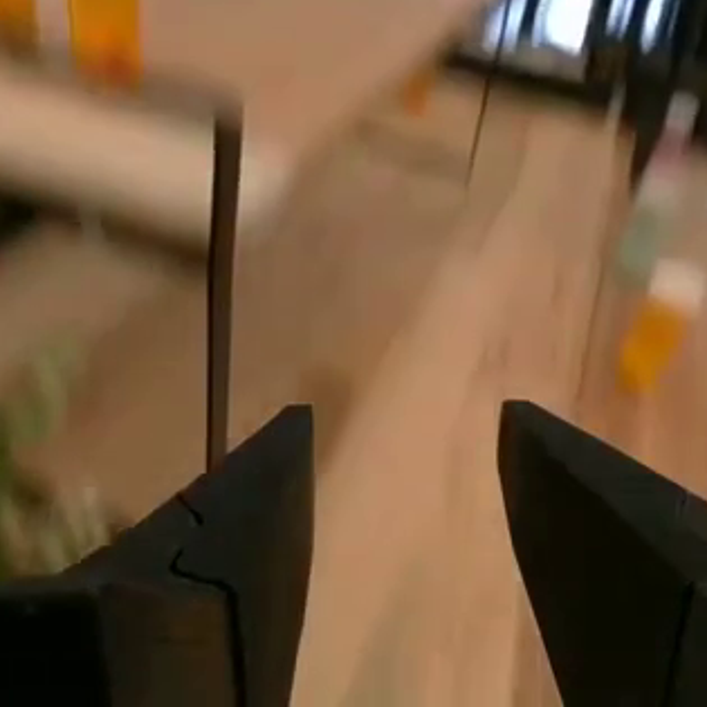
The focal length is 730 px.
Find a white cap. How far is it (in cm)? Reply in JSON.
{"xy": [678, 279], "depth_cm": 36.0}
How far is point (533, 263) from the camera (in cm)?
47.4
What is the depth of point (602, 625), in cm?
7.3
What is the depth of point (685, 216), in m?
0.56
